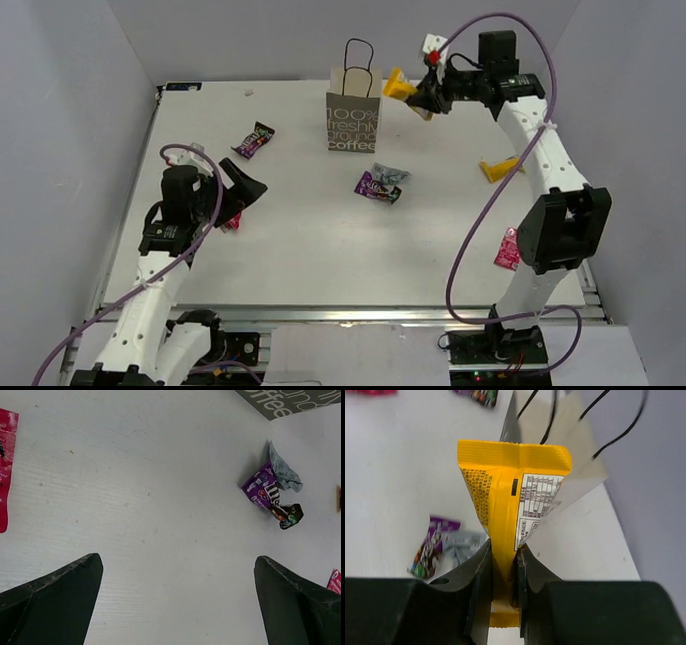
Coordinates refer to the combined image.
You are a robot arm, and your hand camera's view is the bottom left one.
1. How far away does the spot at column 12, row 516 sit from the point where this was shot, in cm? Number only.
25.3
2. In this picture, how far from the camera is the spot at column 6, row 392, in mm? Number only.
251
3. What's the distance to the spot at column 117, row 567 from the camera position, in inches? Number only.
12.2
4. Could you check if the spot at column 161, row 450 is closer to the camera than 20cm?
no
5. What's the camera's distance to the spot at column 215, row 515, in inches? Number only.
15.7
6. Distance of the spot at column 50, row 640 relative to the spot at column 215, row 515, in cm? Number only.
32.3
